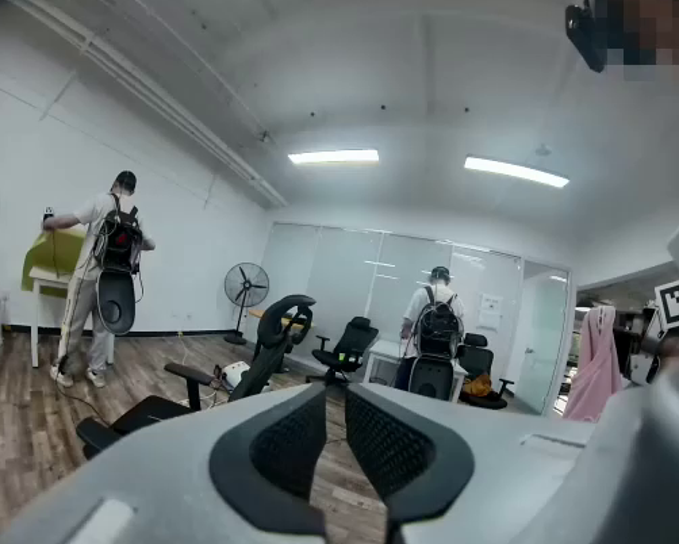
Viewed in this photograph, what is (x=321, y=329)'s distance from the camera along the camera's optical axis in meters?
3.297

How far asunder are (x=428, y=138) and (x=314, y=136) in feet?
6.202

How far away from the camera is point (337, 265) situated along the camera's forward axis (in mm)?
3482

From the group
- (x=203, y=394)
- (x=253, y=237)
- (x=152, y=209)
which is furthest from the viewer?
(x=253, y=237)

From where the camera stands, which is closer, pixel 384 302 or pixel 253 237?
pixel 384 302

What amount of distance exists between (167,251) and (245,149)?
85.64 inches

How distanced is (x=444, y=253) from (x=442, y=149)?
1.672 m

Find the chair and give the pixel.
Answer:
(261, 356)

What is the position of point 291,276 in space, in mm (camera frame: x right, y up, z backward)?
(-891, -84, -3710)

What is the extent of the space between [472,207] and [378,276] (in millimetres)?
2046

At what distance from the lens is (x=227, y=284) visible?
3375 mm

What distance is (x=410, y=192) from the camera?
3.468m

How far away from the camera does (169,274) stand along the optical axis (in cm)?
247.7

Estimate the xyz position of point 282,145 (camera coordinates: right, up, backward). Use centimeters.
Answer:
(-110.8, 249.8, -359.1)

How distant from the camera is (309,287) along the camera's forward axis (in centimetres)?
354.2

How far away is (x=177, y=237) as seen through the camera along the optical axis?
2529 millimetres

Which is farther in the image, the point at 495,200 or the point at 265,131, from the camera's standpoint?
the point at 495,200

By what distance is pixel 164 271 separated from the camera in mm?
2391
